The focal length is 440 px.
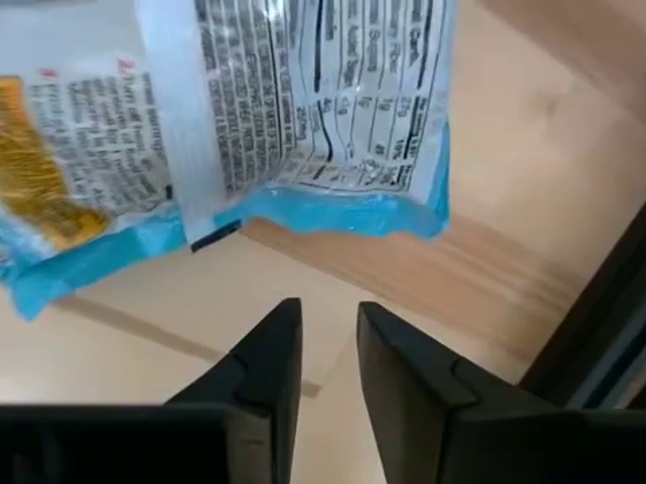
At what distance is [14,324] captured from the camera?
12.2cm

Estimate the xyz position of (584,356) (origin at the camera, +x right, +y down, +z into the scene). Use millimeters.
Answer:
(92, 41, 160)

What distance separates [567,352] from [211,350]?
0.126m

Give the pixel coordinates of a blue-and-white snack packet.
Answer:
(197,121)

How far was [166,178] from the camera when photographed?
0.084 m

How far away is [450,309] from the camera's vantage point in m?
0.156

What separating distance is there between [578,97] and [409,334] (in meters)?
0.106

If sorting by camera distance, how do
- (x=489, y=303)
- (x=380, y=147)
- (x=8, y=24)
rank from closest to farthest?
(x=8, y=24) < (x=380, y=147) < (x=489, y=303)

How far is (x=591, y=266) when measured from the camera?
6.46 inches

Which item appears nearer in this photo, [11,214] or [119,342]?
[11,214]

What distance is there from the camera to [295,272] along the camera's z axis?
13.8cm

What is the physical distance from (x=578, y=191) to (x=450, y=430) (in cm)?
12.3

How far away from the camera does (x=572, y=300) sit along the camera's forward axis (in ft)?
0.546

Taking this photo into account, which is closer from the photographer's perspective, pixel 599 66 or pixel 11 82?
pixel 11 82

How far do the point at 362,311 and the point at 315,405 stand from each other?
0.240 ft

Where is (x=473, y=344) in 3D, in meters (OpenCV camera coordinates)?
(0.054, 0.038, 0.163)

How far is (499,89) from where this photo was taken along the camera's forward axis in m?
0.135

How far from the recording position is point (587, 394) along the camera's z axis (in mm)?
161
